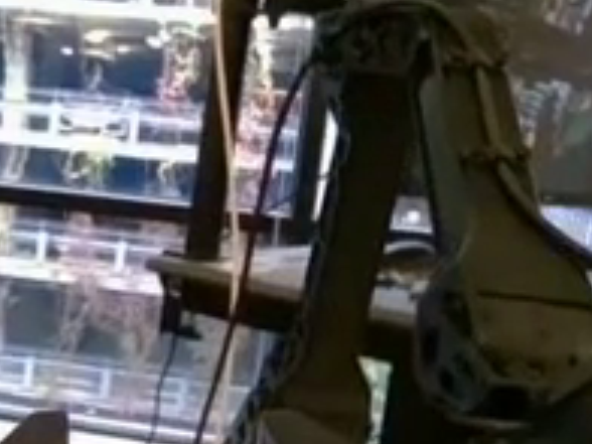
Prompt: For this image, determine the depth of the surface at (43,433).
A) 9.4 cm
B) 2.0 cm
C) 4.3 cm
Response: A

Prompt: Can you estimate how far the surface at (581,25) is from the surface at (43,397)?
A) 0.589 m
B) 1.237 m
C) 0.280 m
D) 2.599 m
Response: D

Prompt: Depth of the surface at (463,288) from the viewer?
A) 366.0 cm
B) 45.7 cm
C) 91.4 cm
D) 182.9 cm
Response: B

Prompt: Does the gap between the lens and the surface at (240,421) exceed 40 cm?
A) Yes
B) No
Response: A

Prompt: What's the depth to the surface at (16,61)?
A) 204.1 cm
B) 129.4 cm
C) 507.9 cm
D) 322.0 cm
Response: D

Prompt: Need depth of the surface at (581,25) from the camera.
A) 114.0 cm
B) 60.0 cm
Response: A

